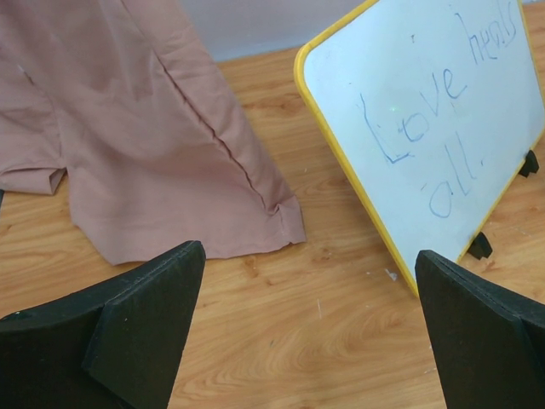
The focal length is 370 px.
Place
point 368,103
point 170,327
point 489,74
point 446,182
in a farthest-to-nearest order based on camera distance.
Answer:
1. point 489,74
2. point 446,182
3. point 368,103
4. point 170,327

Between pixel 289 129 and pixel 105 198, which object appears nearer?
pixel 105 198

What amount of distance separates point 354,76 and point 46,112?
432 mm

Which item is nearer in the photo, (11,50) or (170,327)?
(170,327)

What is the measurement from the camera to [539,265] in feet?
1.300

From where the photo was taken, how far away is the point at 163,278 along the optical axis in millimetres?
114

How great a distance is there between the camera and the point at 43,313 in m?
0.081

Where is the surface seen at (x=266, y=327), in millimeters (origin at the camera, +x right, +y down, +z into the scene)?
(-5, 134, 402)

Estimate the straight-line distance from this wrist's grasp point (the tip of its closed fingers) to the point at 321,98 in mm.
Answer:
166

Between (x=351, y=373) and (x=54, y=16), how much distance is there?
44.1 cm

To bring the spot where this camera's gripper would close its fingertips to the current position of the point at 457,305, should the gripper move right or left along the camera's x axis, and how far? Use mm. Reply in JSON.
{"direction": "right", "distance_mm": 38}

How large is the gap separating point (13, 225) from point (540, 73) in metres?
0.840

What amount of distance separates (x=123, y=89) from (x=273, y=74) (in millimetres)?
312

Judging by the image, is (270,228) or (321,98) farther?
(270,228)

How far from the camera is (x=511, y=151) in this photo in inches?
16.84

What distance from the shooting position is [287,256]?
0.447 m

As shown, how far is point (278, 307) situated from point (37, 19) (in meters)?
0.368

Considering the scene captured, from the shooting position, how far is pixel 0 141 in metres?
0.555

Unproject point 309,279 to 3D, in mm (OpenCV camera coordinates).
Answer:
(44, 88, 426)

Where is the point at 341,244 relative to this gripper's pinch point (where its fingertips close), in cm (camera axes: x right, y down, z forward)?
(7.1, 3.0, 29.8)

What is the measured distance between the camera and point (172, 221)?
487 millimetres

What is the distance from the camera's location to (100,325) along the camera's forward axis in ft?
0.267

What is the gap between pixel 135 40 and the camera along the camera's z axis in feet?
1.022

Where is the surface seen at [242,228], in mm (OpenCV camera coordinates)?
(-36, 30, 466)

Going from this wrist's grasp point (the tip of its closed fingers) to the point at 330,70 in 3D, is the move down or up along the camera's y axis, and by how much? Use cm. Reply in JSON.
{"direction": "up", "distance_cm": 12.3}

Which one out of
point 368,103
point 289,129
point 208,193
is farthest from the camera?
point 289,129

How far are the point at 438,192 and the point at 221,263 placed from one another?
262 millimetres
